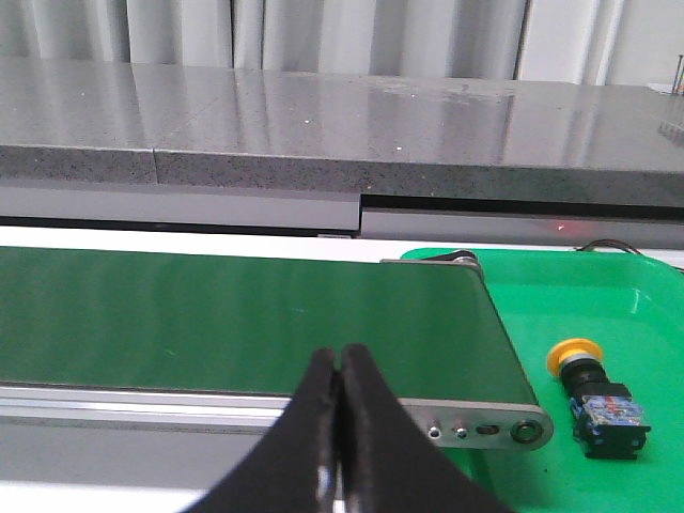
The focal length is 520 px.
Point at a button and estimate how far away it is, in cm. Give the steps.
Location: (596, 393)
Opposite edges: (567, 340), (626, 459)
Size in pixels = sqrt((626 - 567)**2 + (459 - 340)**2) = 133 px
Physical size ~ 8.3 cm
Depth = focal length * physical size / size in pixels = 520 * 8.3 / 133 = 32.5 cm
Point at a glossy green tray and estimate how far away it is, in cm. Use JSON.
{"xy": [599, 310], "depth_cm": 48.5}
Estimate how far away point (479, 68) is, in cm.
112.0
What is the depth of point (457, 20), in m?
1.058
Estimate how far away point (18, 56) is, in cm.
109.4
